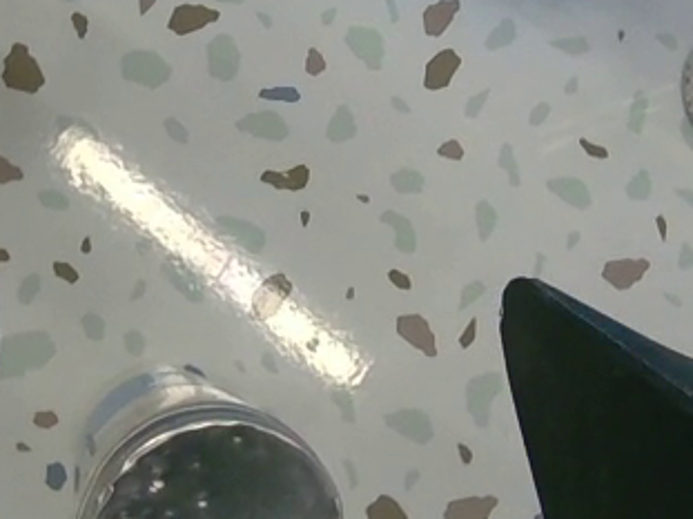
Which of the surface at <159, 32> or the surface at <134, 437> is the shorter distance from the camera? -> Looks like the surface at <134, 437>.
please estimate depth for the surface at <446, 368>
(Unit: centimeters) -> Its depth is about 36.0 cm.
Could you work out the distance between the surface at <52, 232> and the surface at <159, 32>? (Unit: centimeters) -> Estimated: 8.9 cm.
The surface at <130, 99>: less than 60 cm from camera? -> Yes
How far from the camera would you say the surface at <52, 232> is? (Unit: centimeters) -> About 31.8 cm from the camera.
